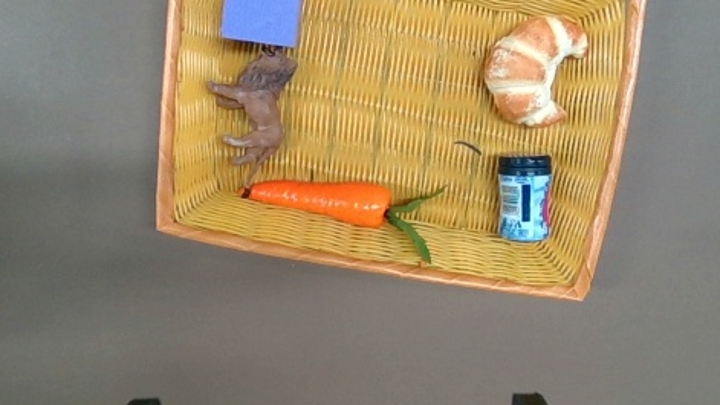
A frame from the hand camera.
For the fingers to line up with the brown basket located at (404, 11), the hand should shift 0.037 m right.
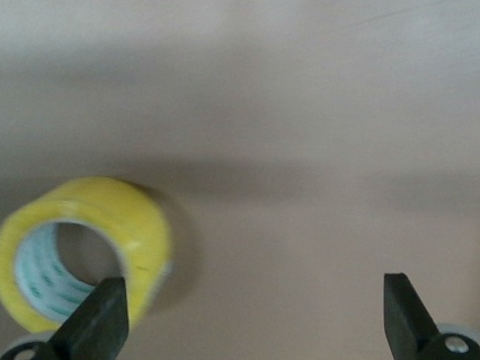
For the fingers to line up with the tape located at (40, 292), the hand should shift 0.154 m left.
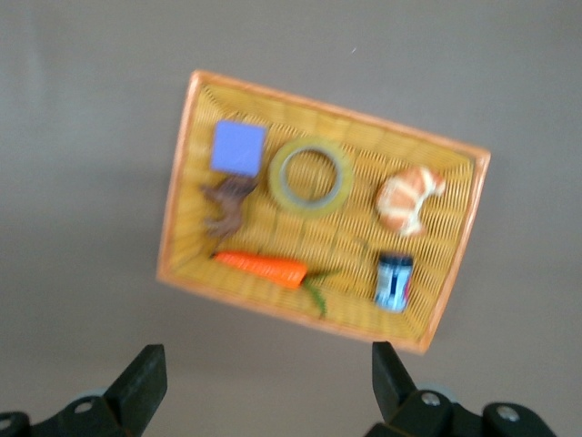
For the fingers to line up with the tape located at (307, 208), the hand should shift 0.035 m right.
